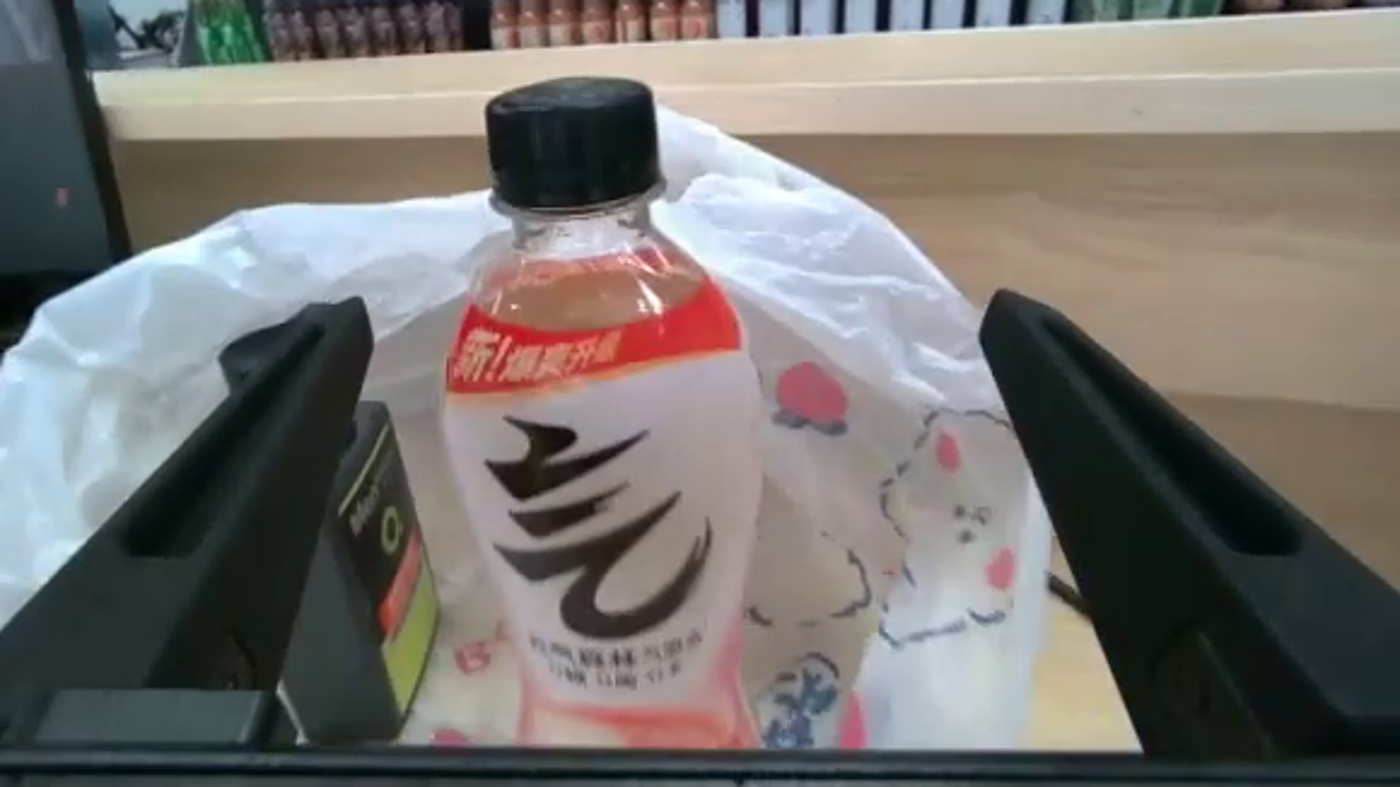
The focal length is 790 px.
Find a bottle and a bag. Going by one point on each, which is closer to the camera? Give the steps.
Bottle: pixel (597, 365), depth ~ 12.5 cm
Bag: pixel (920, 525), depth ~ 22.3 cm
Compare the depths: 12.5 < 22.3
Closer: bottle
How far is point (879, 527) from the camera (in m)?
0.257
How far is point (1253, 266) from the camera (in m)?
0.358
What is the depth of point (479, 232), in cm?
27.1
